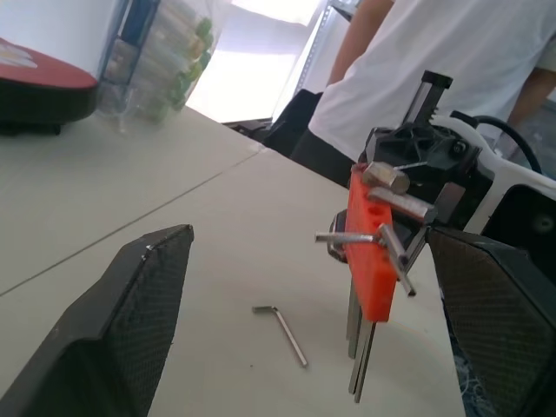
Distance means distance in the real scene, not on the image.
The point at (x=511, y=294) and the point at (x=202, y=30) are 64.7 centimetres apart.
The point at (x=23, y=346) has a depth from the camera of 21.5 centimetres.
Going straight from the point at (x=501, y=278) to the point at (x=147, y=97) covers 63.0 centimetres.
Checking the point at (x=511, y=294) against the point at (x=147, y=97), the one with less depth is the point at (x=511, y=294).
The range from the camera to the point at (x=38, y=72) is 43.7 centimetres.
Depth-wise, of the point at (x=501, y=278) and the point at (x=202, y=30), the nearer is the point at (x=501, y=278).
